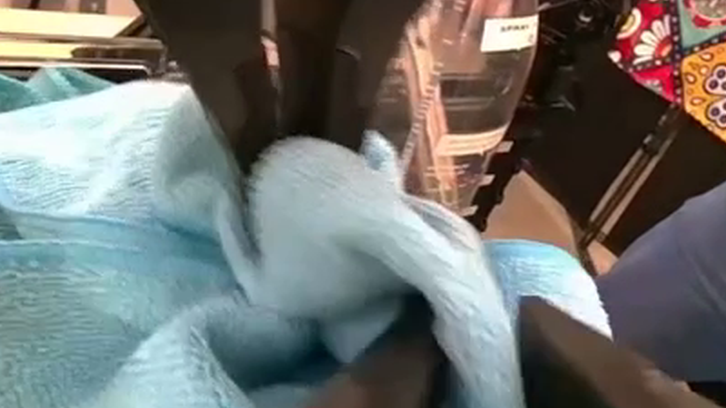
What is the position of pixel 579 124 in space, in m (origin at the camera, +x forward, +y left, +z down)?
(2.000, -0.759, -0.279)

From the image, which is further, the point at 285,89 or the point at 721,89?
the point at 721,89

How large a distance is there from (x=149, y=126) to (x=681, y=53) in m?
1.831

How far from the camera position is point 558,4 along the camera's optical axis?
0.581m

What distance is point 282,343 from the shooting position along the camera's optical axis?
0.383 feet

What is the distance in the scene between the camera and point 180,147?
14.4 centimetres

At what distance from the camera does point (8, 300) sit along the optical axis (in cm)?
13.7

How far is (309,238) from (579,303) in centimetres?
5.5

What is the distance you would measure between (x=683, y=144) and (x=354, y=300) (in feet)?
6.142

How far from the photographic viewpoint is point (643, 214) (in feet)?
6.069

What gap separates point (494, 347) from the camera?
8.6 centimetres

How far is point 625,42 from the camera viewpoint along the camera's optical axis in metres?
1.804

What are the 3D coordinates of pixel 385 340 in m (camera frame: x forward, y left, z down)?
(0.084, -0.003, 0.020)

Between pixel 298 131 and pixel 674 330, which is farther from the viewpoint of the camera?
pixel 674 330

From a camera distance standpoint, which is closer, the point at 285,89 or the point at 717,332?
the point at 285,89

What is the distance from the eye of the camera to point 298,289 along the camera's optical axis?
0.111 meters

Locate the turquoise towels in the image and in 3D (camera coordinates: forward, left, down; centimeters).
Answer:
[62, 278], at (14.0, 6.8, 1.7)

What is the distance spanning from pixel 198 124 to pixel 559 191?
2.091 m
